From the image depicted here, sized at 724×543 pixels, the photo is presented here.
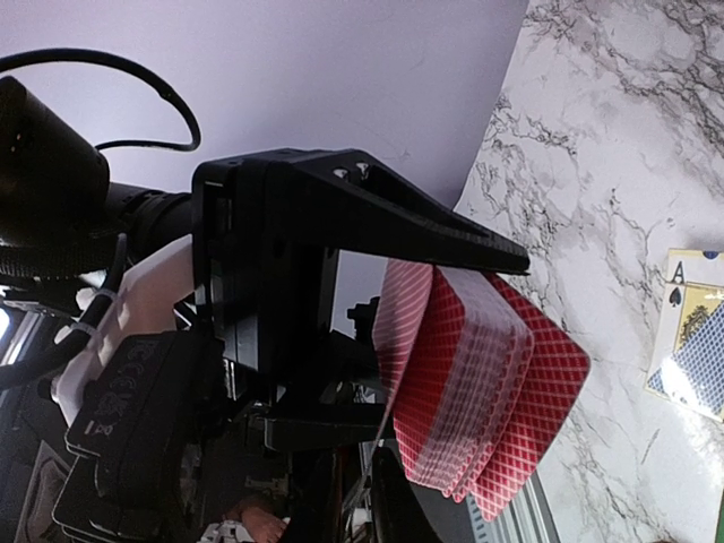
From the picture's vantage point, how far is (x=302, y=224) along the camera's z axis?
10.4cm

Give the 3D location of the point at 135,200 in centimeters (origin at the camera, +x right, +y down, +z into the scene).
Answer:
(-9.5, -3.0, 15.1)

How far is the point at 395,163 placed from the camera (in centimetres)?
55.8

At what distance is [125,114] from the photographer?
1.510 feet

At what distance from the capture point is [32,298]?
155 mm

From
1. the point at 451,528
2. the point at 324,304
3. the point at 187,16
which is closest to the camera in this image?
the point at 324,304

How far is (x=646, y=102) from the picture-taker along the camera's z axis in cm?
21.9

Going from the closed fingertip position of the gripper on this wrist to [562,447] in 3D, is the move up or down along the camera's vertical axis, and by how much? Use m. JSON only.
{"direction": "down", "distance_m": 0.100}

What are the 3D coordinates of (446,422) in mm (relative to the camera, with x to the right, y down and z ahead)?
(24, 40, 93)

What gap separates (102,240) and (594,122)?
363 mm

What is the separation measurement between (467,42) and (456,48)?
18 millimetres

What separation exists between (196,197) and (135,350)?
0.166 feet

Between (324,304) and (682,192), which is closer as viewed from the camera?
(324,304)

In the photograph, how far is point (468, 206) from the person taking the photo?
51.0 cm

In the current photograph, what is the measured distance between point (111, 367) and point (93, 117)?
0.56 meters

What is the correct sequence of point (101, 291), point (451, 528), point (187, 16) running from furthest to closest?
point (451, 528) > point (187, 16) > point (101, 291)

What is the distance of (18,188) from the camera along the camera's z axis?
0.09m

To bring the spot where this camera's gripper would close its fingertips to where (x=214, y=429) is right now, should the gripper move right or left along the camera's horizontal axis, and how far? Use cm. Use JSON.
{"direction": "left", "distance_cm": 3.6}

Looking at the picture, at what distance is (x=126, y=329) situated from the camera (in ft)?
0.29

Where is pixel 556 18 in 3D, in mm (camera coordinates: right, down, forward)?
(219, -269, 321)

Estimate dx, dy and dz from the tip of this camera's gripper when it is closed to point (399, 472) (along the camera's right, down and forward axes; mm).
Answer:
(9, -6, -14)

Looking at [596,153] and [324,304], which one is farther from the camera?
[596,153]

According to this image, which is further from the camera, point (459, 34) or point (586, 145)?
point (459, 34)

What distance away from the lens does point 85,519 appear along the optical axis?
0.153ft

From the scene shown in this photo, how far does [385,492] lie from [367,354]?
0.345 feet

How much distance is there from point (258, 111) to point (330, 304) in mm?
400

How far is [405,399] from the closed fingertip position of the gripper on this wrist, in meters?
0.03
